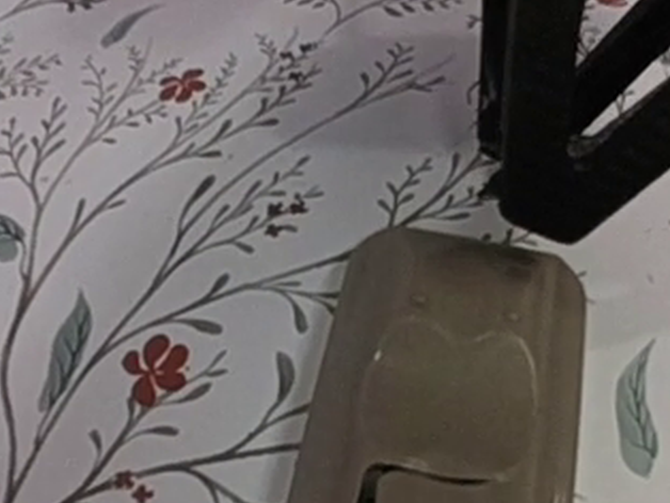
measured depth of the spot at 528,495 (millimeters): 106
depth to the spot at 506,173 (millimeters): 115
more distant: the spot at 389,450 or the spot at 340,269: spot at 340,269
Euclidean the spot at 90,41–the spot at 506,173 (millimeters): 156
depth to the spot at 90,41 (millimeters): 217
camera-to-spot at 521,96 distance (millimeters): 107
